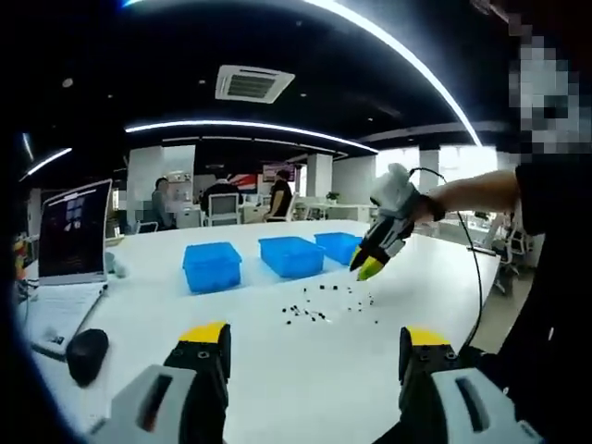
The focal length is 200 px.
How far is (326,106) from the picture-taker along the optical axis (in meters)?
2.823

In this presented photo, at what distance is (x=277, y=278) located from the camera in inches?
16.09

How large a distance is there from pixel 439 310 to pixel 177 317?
0.434m

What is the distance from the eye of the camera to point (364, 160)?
16.166ft

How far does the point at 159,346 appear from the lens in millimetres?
163

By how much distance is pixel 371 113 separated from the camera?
2.956 meters

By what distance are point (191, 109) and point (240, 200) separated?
1953 mm

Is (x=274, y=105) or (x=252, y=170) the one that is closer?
(x=274, y=105)

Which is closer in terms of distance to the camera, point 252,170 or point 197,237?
point 197,237

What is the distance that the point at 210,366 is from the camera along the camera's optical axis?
2.40 inches

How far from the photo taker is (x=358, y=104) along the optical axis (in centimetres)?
264.5

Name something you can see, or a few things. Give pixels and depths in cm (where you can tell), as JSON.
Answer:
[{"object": "black computer mouse", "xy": [86, 352]}, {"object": "bins", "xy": [291, 255], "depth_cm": 41.2}, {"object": "open laptop", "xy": [74, 231]}]

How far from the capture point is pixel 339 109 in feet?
9.591

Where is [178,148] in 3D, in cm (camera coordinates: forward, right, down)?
(304.2, -271.7, -191.0)

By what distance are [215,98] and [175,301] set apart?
323.0 cm

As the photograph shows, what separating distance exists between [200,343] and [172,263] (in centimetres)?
49.7

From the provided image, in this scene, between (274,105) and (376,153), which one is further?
(376,153)

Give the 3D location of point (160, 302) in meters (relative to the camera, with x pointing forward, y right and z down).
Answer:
(0.258, -0.265, 0.111)
